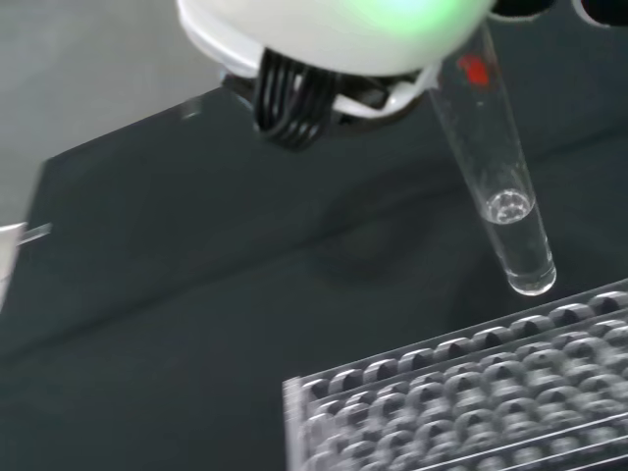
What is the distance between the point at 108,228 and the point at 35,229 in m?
0.122

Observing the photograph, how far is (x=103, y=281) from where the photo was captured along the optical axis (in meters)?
0.661

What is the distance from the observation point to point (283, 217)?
24.62 inches

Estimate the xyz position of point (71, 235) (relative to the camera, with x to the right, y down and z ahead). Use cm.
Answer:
(-29.9, -0.2, 73.5)

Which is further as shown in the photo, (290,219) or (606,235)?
(290,219)

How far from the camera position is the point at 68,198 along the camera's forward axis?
0.788m

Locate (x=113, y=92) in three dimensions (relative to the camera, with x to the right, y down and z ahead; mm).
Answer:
(-320, -227, 950)

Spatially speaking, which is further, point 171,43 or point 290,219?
point 171,43

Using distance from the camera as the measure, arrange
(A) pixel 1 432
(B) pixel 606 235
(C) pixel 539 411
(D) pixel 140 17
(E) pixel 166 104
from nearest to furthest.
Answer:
(C) pixel 539 411
(B) pixel 606 235
(A) pixel 1 432
(D) pixel 140 17
(E) pixel 166 104

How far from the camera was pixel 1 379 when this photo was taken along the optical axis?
62.0 cm

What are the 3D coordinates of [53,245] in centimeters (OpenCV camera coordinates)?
(-32.0, 1.1, 73.4)

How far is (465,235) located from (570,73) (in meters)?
0.221

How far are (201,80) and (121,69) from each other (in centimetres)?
12.1

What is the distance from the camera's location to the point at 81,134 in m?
1.013

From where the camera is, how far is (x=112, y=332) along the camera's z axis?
606 mm

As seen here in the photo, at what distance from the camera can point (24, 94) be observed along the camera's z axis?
37.60 inches

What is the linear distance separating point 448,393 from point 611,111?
317 mm

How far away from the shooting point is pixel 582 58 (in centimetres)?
61.7

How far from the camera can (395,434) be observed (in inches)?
16.98

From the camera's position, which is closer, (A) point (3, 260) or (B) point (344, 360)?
(B) point (344, 360)

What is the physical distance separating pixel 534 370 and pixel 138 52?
72.1 cm

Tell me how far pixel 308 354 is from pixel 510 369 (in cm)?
16.6

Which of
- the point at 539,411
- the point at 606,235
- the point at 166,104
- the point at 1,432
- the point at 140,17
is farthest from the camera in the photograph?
the point at 166,104
